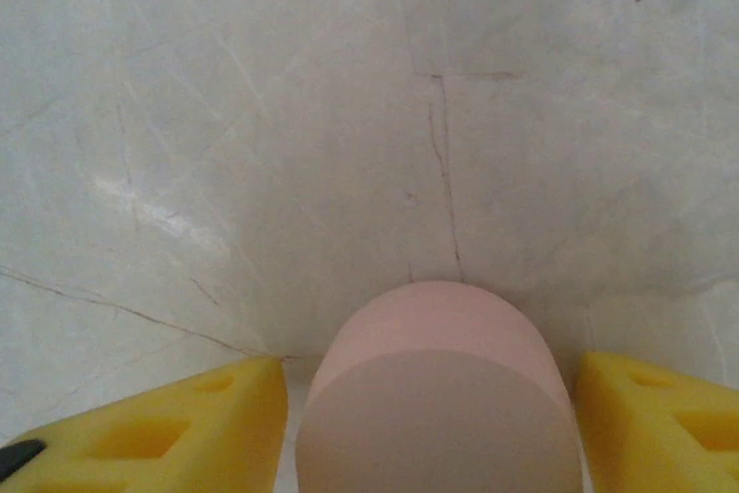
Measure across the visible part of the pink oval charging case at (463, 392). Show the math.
True size ≈ 3.4 cm
Edge pixels: (309, 392), (566, 392)
Size in the image = 566 − 309 = 257 px
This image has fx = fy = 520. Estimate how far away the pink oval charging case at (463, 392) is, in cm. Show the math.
Depth = focal length × true size ÷ size in the image = 520 × 3.4 ÷ 257 = 6.9 cm
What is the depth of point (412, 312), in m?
0.073
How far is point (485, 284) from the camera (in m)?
0.089
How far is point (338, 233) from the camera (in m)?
0.088
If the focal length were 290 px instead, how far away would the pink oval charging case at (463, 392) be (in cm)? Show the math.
Depth = focal length × true size ÷ size in the image = 290 × 3.4 ÷ 257 = 3.8 cm
